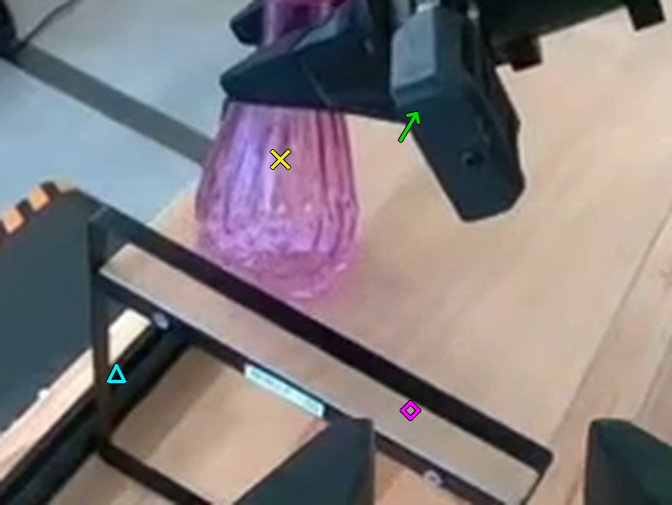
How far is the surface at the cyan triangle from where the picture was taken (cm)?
54.2
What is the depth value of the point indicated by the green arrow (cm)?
27.0
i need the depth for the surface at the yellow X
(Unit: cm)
39.9
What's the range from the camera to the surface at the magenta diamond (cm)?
37.3
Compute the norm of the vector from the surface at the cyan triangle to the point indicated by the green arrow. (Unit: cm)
32.1
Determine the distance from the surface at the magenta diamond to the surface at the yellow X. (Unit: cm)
11.1
